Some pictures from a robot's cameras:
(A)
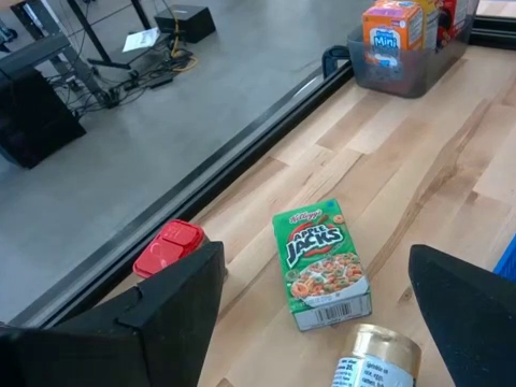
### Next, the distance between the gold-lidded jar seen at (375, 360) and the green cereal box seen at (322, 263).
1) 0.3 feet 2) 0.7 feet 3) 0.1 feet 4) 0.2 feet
1) 0.3 feet

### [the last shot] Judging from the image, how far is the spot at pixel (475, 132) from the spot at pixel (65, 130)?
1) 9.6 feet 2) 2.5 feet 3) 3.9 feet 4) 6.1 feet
1) 9.6 feet

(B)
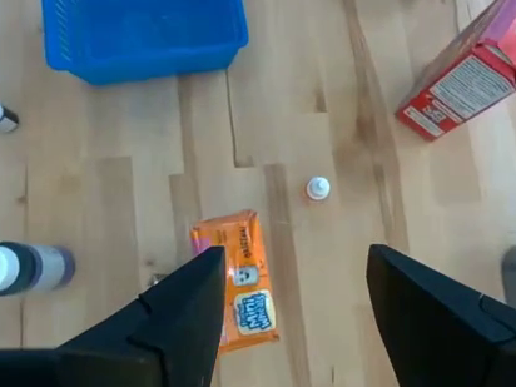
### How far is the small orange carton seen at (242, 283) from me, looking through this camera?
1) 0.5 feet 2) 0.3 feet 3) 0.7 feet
3) 0.7 feet

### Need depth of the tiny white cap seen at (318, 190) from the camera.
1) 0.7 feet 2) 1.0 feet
2) 1.0 feet

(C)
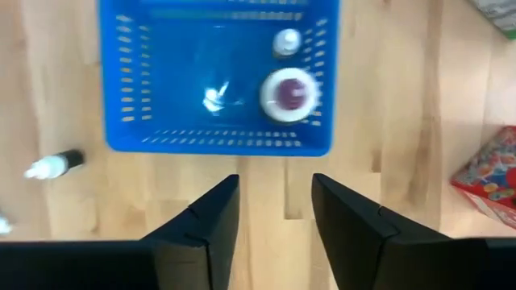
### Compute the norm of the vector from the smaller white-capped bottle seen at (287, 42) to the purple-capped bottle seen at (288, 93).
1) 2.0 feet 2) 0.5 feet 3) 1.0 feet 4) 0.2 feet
4) 0.2 feet

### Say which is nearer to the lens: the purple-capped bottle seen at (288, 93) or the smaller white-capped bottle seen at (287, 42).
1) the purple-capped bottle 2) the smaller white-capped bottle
1) the purple-capped bottle

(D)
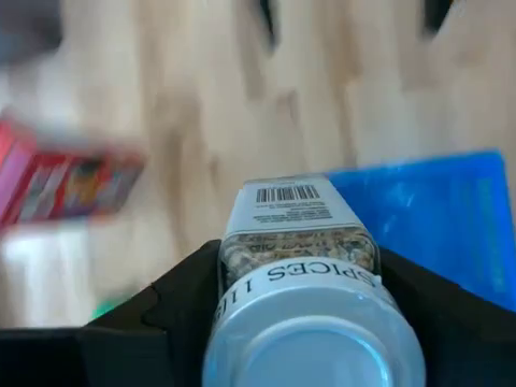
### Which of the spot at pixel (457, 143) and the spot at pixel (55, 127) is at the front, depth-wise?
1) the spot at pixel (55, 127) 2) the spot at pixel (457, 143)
2) the spot at pixel (457, 143)

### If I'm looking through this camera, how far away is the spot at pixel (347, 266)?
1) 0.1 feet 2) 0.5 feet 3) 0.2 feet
3) 0.2 feet

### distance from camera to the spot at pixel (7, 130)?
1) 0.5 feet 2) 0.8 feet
2) 0.8 feet

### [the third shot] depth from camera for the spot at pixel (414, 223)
0.2 feet.

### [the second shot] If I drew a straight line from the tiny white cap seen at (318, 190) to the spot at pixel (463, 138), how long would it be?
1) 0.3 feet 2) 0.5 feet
2) 0.5 feet

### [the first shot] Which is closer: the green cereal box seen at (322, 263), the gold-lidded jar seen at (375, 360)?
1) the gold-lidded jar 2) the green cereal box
1) the gold-lidded jar

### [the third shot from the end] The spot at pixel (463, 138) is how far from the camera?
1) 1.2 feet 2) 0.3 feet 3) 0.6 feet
1) 1.2 feet

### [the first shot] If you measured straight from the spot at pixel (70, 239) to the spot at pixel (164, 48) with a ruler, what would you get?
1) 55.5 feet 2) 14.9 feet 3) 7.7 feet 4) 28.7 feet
3) 7.7 feet

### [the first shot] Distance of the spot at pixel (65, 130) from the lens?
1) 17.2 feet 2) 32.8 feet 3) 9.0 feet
3) 9.0 feet

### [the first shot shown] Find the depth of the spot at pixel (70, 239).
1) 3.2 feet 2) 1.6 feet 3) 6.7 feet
3) 6.7 feet

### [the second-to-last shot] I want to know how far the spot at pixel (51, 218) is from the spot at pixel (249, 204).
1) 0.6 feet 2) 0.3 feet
1) 0.6 feet

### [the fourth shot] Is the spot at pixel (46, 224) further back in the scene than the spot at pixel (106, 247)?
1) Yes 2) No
2) No

